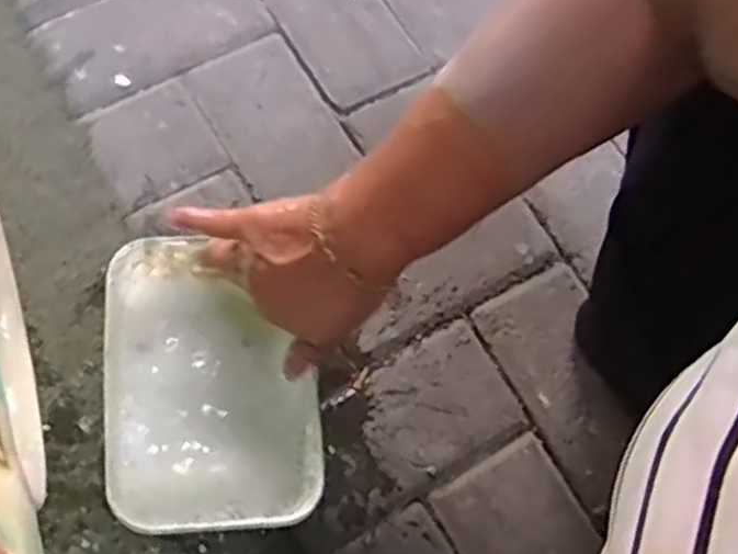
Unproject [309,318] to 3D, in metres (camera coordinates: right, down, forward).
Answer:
(-0.036, 0.025, 0.469)

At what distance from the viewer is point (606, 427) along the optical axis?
64.4 centimetres

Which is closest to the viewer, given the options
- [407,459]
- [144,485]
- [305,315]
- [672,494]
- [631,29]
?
[672,494]

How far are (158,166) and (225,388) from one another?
0.705 ft

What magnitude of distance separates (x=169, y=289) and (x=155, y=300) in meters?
0.01

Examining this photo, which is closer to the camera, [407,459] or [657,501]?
[657,501]

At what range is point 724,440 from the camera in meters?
0.23

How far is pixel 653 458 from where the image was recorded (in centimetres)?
25.3

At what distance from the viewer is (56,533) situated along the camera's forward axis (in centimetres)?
53.8

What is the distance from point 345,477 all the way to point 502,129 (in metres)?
0.33

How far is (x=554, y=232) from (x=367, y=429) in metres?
0.24

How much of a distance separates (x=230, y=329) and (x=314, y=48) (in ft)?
0.98

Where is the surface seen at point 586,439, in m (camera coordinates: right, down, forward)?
(0.172, 0.129, 0.638)

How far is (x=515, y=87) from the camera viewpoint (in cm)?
35.0

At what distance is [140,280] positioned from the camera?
58.1cm

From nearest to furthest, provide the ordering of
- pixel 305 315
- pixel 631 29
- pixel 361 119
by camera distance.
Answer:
pixel 631 29 → pixel 305 315 → pixel 361 119

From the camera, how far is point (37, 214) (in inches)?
24.43

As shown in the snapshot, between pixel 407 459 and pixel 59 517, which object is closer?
pixel 59 517

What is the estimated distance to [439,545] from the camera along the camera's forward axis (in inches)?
23.33

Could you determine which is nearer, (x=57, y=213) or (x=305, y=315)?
(x=305, y=315)

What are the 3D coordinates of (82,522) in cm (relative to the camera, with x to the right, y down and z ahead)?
(-20.5, 17.7, 54.6)

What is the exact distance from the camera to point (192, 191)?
655 mm

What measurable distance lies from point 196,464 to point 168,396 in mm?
55
